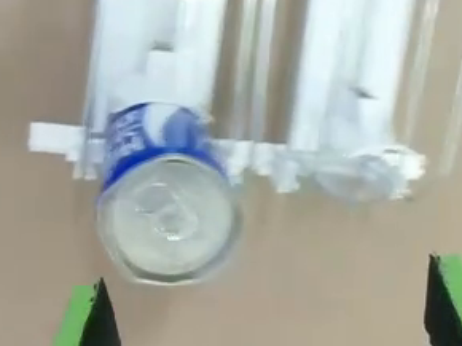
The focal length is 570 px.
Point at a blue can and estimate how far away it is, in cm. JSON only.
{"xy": [168, 201], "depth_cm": 20.0}
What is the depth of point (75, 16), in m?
0.309
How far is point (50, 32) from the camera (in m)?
0.308
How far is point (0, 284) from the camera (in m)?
0.342
